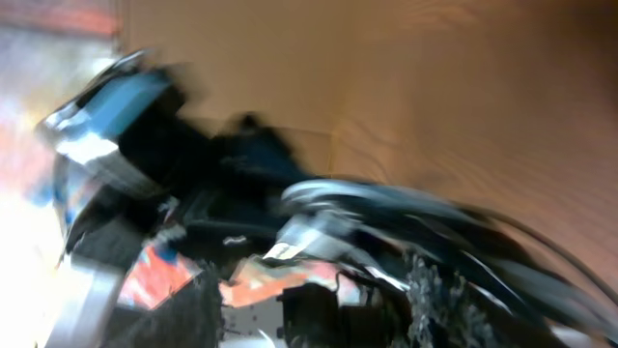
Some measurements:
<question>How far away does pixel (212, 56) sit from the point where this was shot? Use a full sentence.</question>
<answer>The camera is separated from pixel (212, 56) by 32.1 in.</answer>
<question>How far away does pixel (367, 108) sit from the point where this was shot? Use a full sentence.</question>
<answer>The camera is separated from pixel (367, 108) by 26.9 in.</answer>
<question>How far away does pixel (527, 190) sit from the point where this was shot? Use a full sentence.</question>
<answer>The camera is separated from pixel (527, 190) by 10.3 in.</answer>
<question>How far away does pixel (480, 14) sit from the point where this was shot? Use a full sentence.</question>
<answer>The camera is separated from pixel (480, 14) by 13.5 in.</answer>
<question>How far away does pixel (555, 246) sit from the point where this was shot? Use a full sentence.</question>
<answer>The camera is separated from pixel (555, 246) by 9.2 in.</answer>
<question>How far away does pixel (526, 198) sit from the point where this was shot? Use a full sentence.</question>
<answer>The camera is separated from pixel (526, 198) by 10.3 in.</answer>
